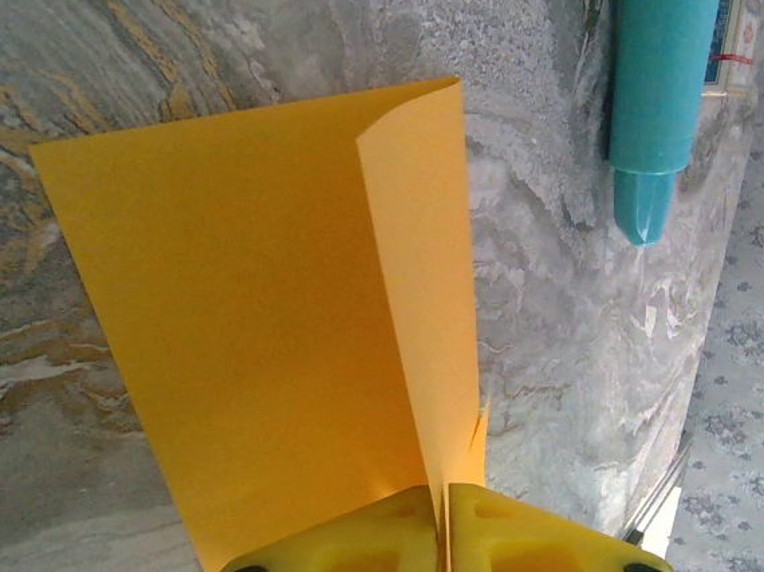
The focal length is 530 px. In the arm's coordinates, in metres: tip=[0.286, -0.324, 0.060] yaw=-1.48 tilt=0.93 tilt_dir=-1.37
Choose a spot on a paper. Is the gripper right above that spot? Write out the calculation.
Paper: at (272, 255)
Spot straight below the gripper: (321, 450)
Error right in the picture ≈ -0.005 m
Error up in the picture ≈ 0.043 m
Picture right, in the arm's axes = (cos(yaw), sin(yaw)) = (cos(-1.48), sin(-1.48)) = (0.091, -0.996)
Picture up, in the arm's axes = (-sin(yaw), cos(yaw)) = (0.996, 0.091)
Move = error right · picture right + error up · picture up = -0.005 · (0.091, -0.996) + 0.043 · (0.996, 0.091) = (0.042, 0.009) m
Target = tip + move = (0.286, -0.324) + (0.042, 0.009) = (0.328, -0.315) m
Length of the move = √(0.042² + 0.009²) = 0.043 m
Lined up (within 0.02 m)? 0.043 ≥ 0.02, so no
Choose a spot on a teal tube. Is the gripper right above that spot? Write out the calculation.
Teal tube: at (665, 27)
Spot straight below the gripper: (321, 450)
Error right in the picture ≈ 0.157 m
Error up in the picture ≈ 0.096 m
Picture right, in the arm's axes = (cos(yaw), sin(yaw)) = (cos(-1.48), sin(-1.48)) = (0.091, -0.996)
Picture up, in the arm's axes = (-sin(yaw), cos(yaw)) = (0.996, 0.091)
Move = error right · picture right + error up · picture up = 0.157 · (0.091, -0.996) + 0.096 · (0.996, 0.091) = (0.110, -0.148) m
Target = tip + move = (0.286, -0.324) + (0.110, -0.148) = (0.396, -0.472) m
Length of the move = √(0.110² + (-0.148)²) = 0.184 m
Lined up (within 0.02 m)? 0.184 ≥ 0.02, so no
